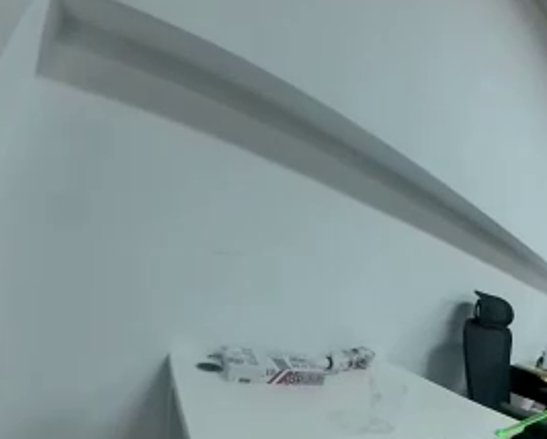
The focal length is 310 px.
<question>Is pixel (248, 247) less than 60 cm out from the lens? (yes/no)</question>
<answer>no</answer>
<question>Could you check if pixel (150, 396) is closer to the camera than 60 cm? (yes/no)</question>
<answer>no</answer>
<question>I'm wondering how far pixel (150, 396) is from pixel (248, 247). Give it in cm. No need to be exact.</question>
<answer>The 3D distance between pixel (248, 247) and pixel (150, 396) comes to 50 cm.</answer>
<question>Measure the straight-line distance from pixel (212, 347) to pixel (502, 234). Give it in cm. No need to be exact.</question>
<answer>A straight line from pixel (212, 347) to pixel (502, 234) would be 147 cm long.</answer>
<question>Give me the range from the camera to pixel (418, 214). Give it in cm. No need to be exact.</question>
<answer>Seen from the camera, pixel (418, 214) lies at a depth of 122 cm.</answer>
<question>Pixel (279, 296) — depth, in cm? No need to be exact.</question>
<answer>Seen from the camera, pixel (279, 296) lies at a depth of 97 cm.</answer>
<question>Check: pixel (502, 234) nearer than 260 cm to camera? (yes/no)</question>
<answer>yes</answer>
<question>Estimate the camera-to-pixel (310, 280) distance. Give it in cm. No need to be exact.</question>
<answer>The distance from the camera to pixel (310, 280) is 101 cm.</answer>
